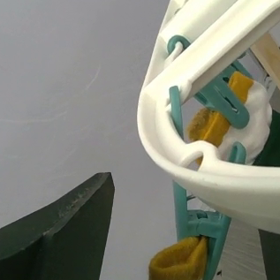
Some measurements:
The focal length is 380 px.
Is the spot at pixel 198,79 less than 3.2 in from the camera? no
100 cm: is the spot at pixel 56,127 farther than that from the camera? no
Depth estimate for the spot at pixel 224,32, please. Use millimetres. 141 mm
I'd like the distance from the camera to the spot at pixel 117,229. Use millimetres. 663 mm
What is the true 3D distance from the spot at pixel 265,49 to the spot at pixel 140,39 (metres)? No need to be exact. 0.30 m
